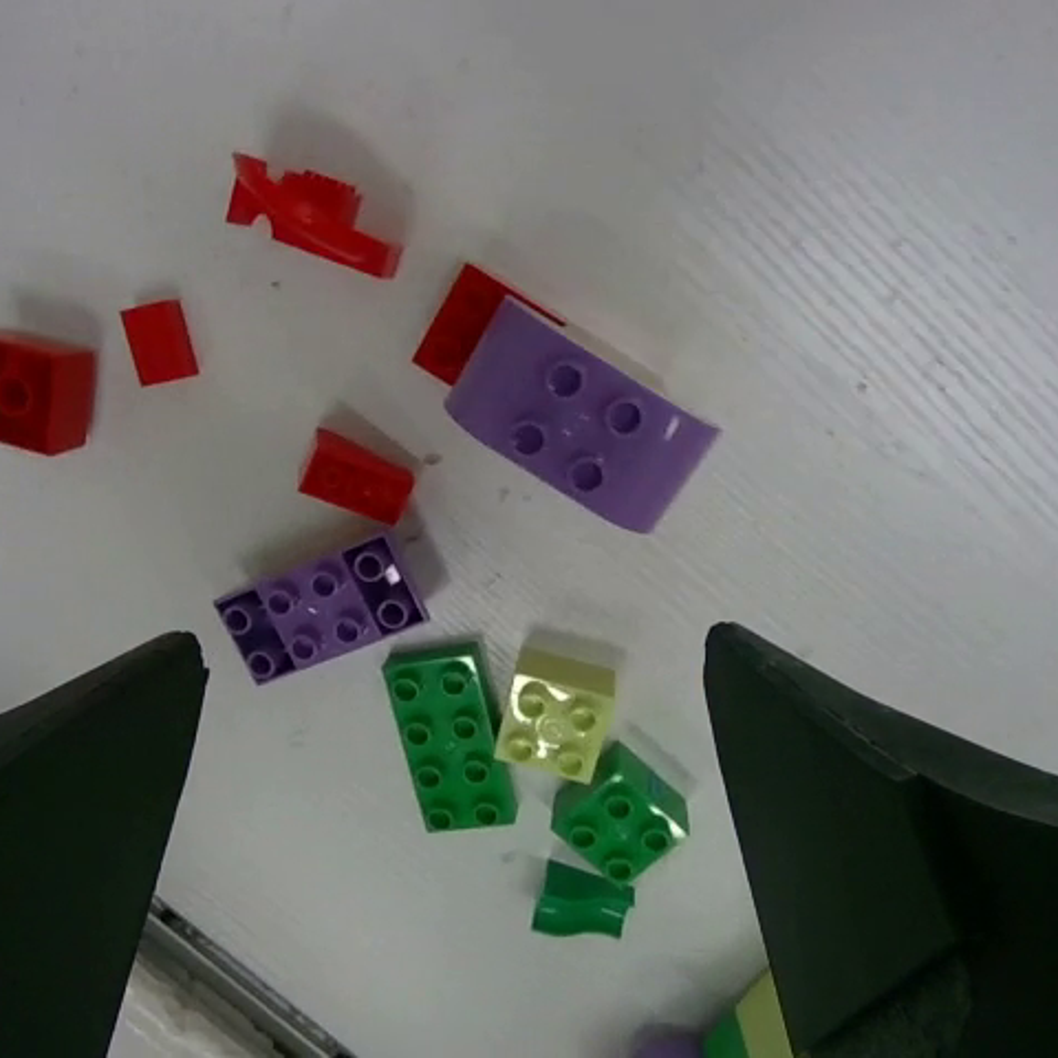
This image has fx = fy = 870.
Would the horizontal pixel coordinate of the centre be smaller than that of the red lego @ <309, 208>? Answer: no
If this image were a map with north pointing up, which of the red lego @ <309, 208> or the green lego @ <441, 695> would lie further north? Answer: the red lego
